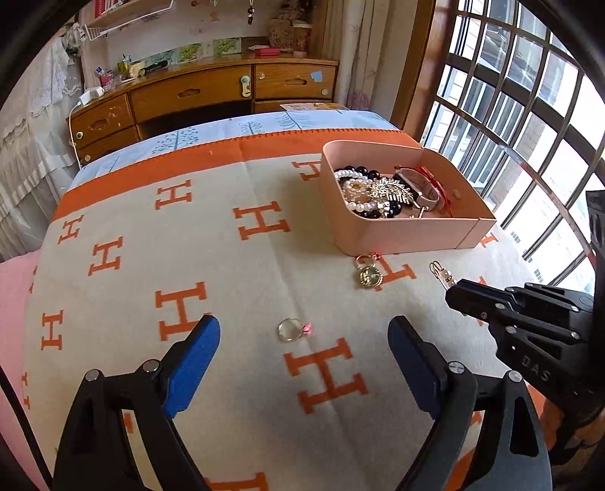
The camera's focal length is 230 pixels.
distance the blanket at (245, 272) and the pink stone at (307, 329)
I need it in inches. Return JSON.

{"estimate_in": 2.7}

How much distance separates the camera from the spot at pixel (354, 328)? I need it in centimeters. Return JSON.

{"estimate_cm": 16.4}

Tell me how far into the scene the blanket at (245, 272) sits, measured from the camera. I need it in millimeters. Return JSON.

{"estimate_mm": 185}

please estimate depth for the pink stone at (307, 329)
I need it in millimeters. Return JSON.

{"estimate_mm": 159}

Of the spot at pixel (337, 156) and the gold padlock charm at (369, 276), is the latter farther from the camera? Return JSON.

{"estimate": false}

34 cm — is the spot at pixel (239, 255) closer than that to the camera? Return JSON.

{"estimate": true}

